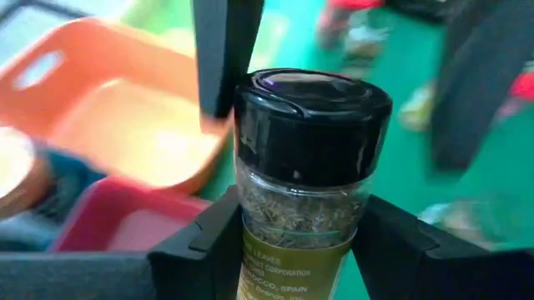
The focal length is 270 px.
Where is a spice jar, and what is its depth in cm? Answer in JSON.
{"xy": [312, 115], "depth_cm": 6.0}
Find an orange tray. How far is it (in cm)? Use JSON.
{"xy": [98, 87], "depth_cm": 32.8}
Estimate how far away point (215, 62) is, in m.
0.069
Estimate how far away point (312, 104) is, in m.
0.064
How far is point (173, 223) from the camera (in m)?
0.274
